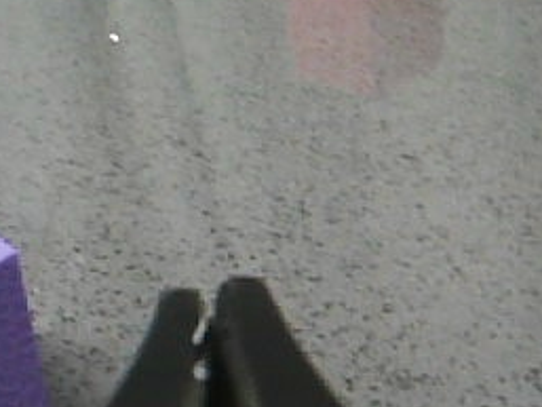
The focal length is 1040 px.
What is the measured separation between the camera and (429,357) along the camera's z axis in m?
0.27

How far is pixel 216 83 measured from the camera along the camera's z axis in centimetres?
43.7

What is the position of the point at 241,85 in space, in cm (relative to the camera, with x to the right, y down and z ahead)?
(-1.2, -4.9, 43.2)

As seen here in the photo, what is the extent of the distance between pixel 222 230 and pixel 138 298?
40 mm

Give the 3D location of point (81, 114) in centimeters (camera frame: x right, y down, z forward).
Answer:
(-7.8, -3.6, 42.2)

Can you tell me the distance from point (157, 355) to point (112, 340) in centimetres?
19.3

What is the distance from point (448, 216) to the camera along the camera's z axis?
32.7 cm

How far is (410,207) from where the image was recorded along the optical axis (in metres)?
0.33

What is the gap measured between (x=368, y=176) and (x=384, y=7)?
0.557 feet

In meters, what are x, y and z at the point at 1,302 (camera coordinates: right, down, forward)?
(-0.055, 0.020, 0.213)

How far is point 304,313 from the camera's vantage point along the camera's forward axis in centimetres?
28.9

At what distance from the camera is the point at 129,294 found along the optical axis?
30.4cm

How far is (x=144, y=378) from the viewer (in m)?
0.09

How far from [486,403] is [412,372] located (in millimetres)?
20

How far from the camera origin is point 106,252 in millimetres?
326

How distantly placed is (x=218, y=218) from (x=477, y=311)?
92mm

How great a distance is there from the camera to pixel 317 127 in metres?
0.39
